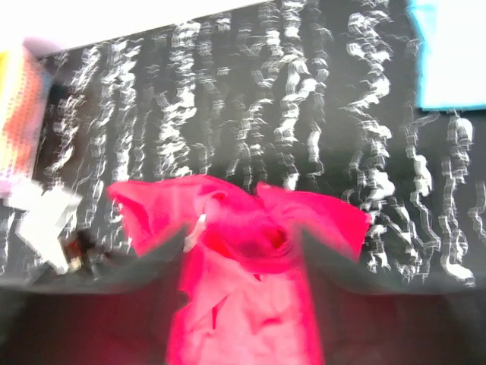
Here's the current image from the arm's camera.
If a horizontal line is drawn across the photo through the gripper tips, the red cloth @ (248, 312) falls below it.
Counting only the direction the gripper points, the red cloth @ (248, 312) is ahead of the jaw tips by 5 centimeters.
